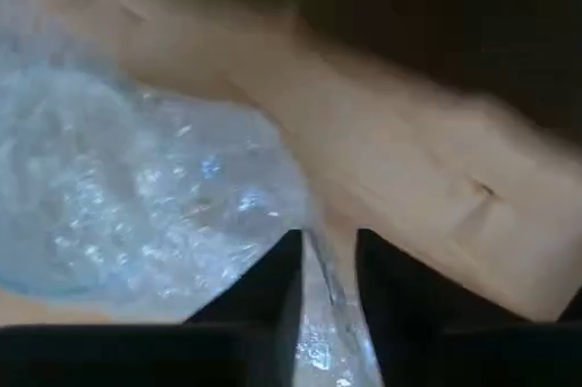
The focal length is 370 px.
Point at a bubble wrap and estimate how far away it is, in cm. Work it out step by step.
Pixel: (122, 194)
Endpoints: (22, 293), (133, 85)
Size in the image = √((133 - 22)² + (293 - 85)²) = 236 px
Real size ≈ 15.5 cm
Depth = focal length · real size / size in the image = 370 · 15.5 / 236 = 24.3 cm
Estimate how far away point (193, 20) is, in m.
0.23
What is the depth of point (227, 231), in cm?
24.2
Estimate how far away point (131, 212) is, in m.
0.24
